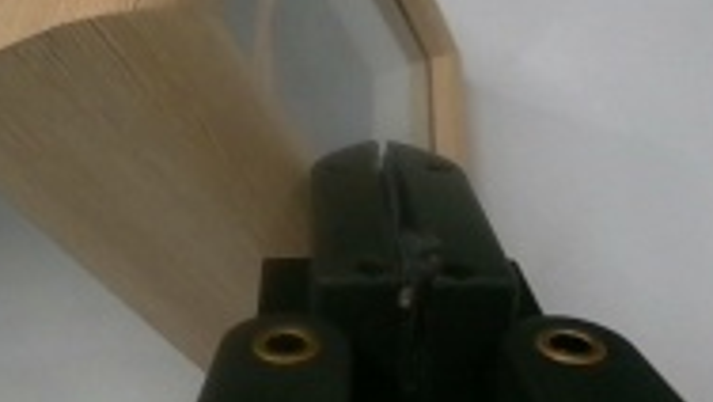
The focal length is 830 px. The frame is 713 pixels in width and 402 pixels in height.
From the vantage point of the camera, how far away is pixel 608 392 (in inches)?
2.62

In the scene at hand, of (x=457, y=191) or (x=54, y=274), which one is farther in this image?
(x=54, y=274)

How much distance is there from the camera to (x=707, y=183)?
0.207 metres

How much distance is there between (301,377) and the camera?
6.7cm

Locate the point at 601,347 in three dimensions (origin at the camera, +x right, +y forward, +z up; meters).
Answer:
(0.021, 0.072, -0.012)

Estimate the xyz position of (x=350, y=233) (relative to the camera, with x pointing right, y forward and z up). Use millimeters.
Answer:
(-1, 84, -3)

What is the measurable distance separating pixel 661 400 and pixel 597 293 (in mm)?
128

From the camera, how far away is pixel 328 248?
81 millimetres

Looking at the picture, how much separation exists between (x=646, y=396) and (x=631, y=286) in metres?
0.131

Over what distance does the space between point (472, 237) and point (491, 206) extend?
4.95 inches

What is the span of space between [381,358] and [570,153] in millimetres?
152

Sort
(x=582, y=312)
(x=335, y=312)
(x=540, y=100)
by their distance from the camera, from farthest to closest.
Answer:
(x=540, y=100) → (x=582, y=312) → (x=335, y=312)

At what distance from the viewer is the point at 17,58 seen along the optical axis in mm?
81

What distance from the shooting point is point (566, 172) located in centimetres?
21.3

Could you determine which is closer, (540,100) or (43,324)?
(43,324)

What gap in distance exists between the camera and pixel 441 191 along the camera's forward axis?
0.311 feet

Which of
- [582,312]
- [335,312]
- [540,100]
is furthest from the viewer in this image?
[540,100]

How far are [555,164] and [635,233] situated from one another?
27mm

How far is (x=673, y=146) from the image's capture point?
0.706 ft

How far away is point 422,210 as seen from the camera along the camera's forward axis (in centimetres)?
8.9

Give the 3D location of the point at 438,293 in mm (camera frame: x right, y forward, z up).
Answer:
(7, 76, -8)

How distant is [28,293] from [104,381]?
35 millimetres
